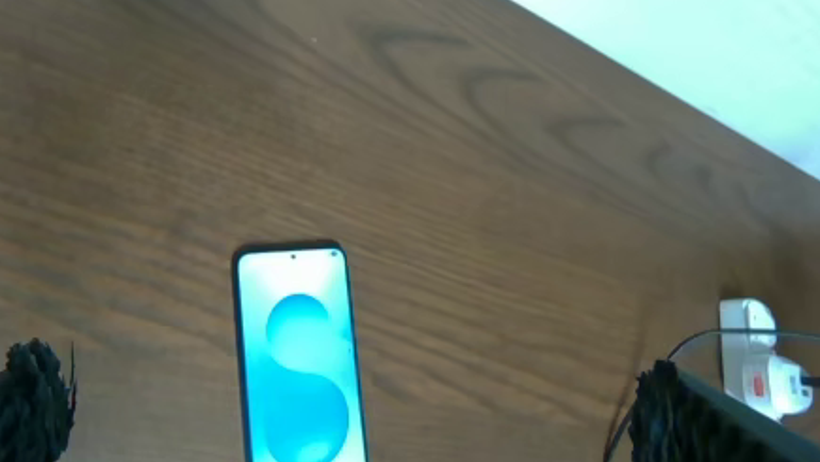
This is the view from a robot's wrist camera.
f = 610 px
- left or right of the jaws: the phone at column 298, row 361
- Left, no doubt.
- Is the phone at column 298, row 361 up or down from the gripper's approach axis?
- You'd move down.
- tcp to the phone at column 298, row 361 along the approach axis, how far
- That'd be 210 millimetres.
